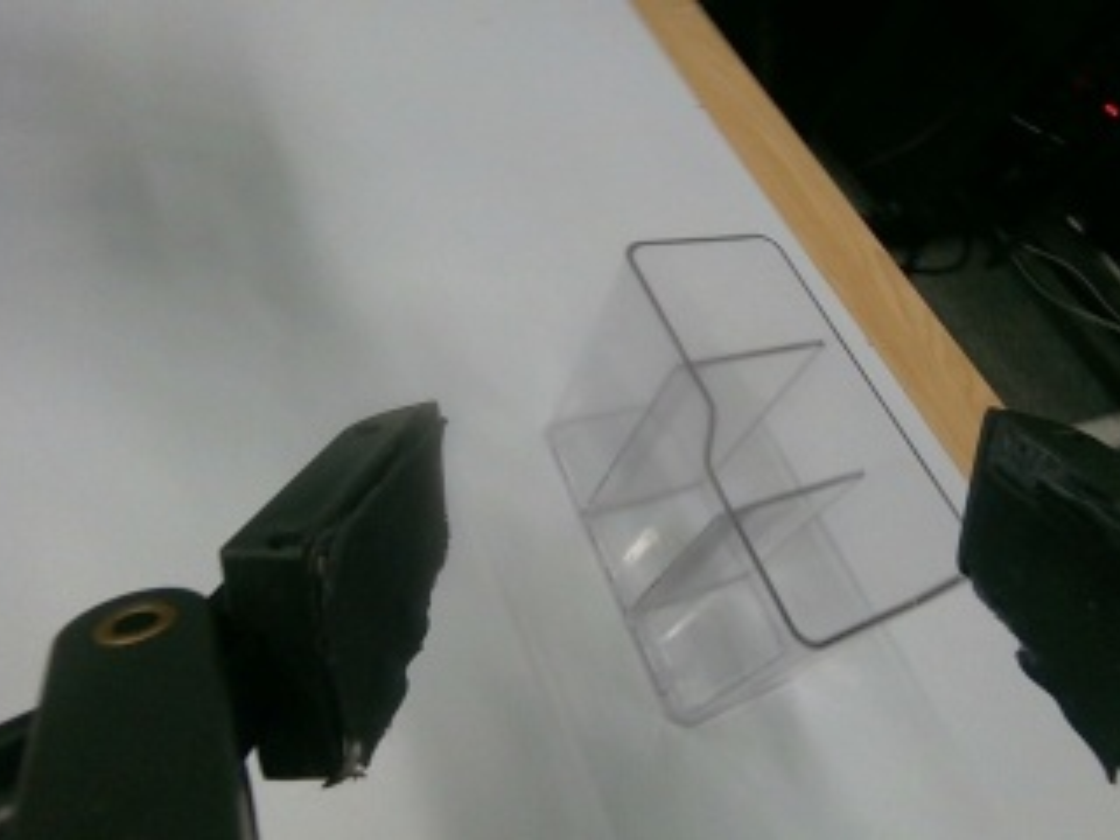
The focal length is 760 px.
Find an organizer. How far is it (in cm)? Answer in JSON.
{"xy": [750, 481], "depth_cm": 26.4}
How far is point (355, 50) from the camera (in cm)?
40.2
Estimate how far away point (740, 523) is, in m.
0.209
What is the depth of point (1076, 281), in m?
1.869
